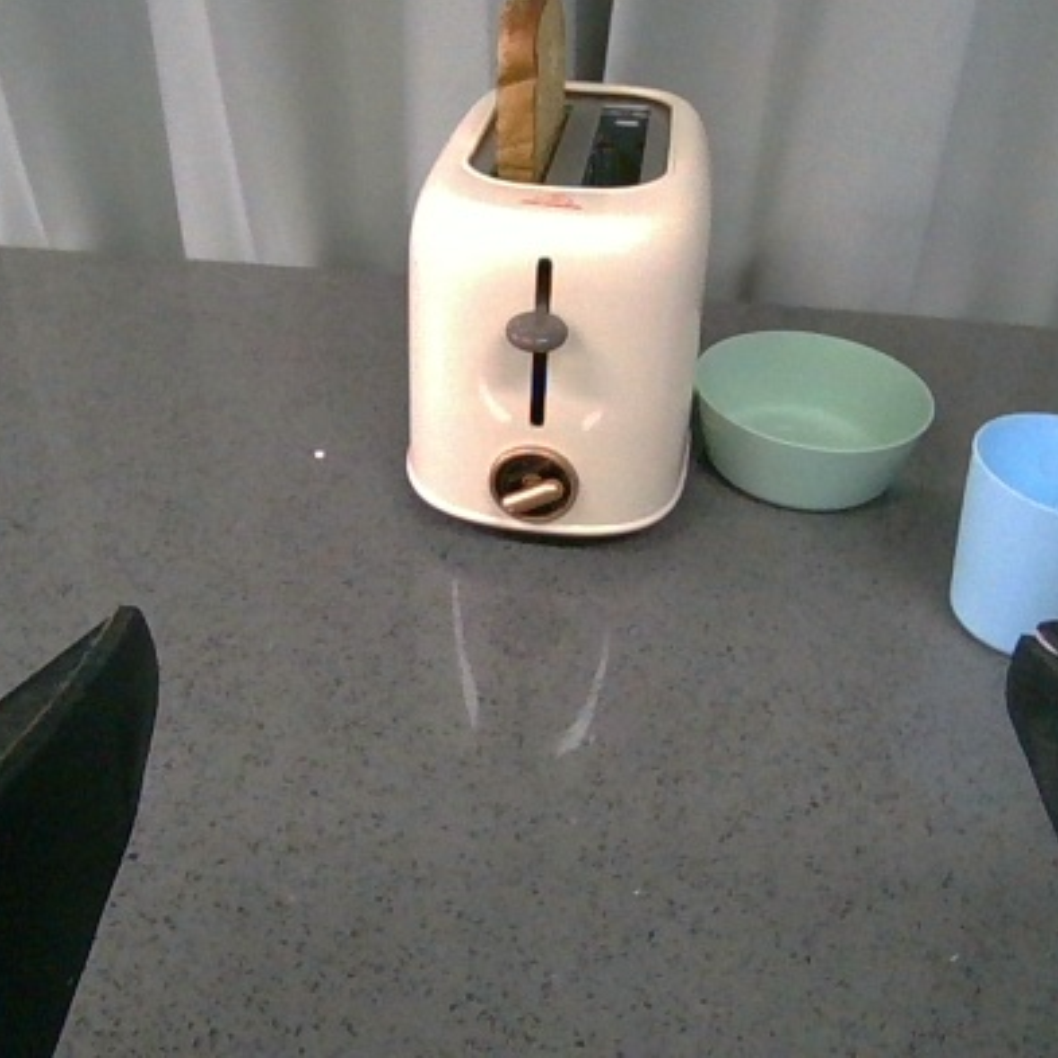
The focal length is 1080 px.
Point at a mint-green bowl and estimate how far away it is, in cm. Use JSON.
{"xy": [811, 418], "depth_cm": 59.7}
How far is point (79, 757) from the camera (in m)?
0.08
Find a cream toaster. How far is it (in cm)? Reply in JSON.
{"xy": [553, 292], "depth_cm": 42.7}
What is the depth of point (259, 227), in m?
0.76
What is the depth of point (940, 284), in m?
0.72
